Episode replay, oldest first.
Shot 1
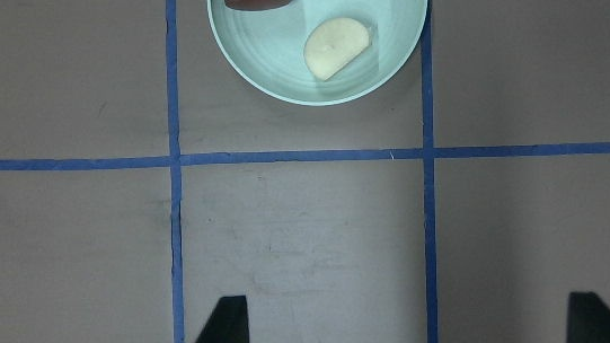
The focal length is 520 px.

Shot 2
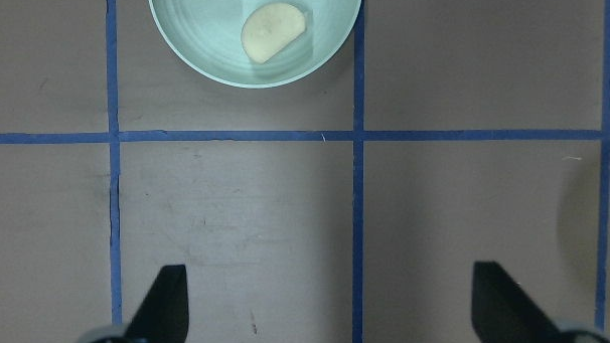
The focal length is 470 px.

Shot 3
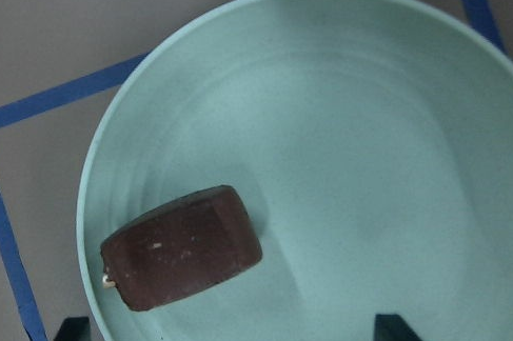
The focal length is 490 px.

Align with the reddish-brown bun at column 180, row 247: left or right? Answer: left
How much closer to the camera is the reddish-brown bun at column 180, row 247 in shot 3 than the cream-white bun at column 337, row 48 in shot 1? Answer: 30.7 cm
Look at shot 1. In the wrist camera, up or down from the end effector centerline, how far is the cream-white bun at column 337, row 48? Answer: up: 8.8 cm
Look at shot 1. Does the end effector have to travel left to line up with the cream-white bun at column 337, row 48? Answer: yes
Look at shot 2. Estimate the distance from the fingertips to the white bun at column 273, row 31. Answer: 29.0 cm
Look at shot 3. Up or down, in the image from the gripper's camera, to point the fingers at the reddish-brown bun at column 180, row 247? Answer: up
